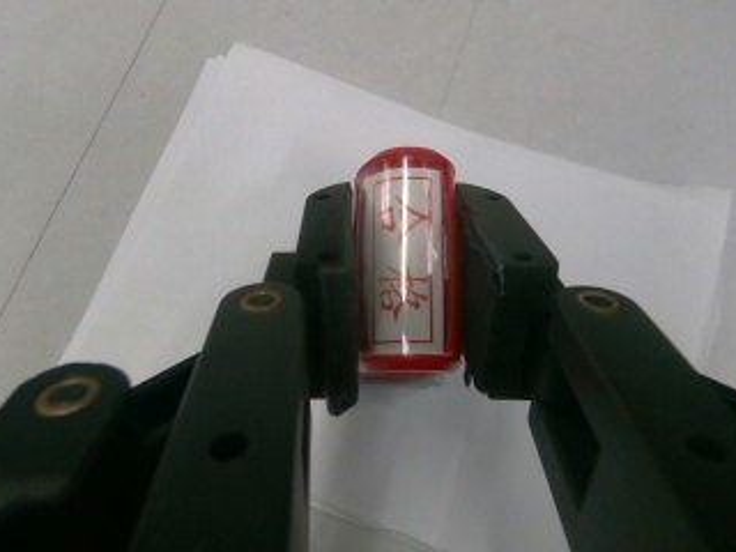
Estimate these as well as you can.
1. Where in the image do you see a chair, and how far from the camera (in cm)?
I can't find the chair in this picture.
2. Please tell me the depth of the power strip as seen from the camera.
This photo doesn't show any power strip.
3. Find a red stamp and give the pixel.
column 405, row 270
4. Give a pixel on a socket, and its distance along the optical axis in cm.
This photo doesn't show any socket.
5. So is the spot at pixel column 403, row 83 further from the camera than 11 cm, would you say? Answer yes or no.
Yes.
